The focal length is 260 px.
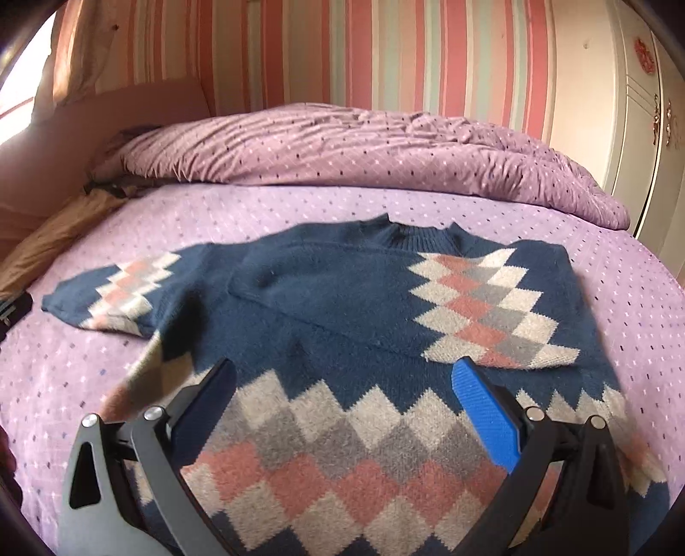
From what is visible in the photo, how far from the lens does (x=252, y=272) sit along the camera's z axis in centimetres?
29.3

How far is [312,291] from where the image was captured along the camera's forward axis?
0.284m

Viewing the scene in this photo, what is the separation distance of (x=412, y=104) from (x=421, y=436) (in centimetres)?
154.0

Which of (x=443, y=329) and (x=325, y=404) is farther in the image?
(x=443, y=329)

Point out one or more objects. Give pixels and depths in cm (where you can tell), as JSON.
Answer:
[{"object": "navy sweater", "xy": [334, 300], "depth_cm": 27.5}, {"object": "rumpled duvet", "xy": [364, 150], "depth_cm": 55.2}, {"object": "white wardrobe", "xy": [634, 128]}]

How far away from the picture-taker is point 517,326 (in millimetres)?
216

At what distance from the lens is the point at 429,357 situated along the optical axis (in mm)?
213

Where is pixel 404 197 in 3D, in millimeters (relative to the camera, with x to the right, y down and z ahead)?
(129, -177, 526)

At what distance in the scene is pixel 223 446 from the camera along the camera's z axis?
150 millimetres

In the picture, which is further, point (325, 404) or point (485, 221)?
point (485, 221)

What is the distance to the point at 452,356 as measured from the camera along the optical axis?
0.208m

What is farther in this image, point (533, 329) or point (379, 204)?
point (379, 204)

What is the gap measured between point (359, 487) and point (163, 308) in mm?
252

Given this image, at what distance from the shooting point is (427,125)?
0.643 metres

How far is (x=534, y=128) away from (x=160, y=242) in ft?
5.969

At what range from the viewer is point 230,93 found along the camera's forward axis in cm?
129.1

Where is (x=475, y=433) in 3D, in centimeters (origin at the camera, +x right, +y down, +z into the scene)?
(10.0, 11.6, 15.8)

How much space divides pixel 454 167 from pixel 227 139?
1.948ft
